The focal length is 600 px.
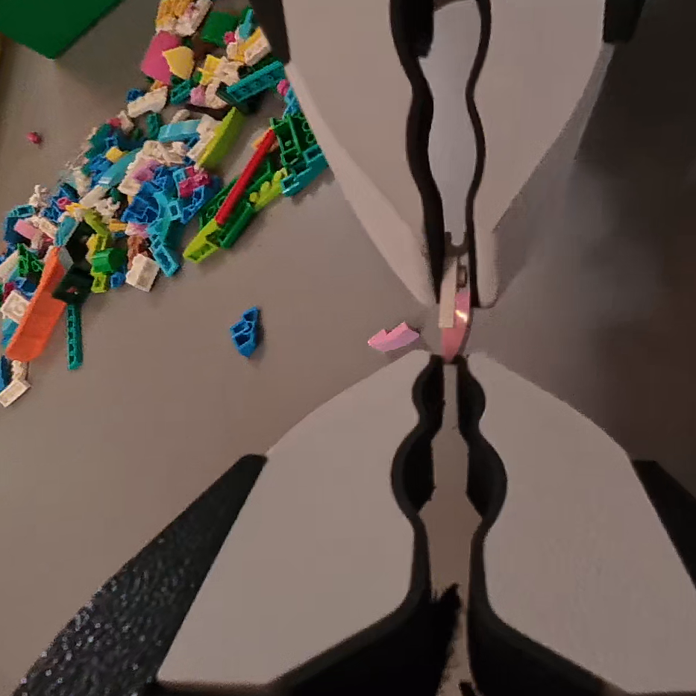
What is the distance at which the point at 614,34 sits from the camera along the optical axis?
0.11 meters

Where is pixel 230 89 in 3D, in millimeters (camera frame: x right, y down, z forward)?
(-50, -119, 311)

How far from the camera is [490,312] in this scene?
194mm

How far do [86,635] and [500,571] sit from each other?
1.92 inches

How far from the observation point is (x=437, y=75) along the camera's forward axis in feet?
0.80

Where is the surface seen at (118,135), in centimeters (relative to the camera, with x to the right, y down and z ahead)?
(-12.5, -11.9, 39.0)

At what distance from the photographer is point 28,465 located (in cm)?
36.4

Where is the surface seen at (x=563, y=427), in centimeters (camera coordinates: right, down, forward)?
(3.8, 1.4, 9.7)

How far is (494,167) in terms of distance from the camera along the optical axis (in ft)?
0.39

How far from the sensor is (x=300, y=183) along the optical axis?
274mm

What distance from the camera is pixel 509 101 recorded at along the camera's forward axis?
0.380 feet

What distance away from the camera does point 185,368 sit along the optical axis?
296 millimetres

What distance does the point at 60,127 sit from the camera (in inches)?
18.79
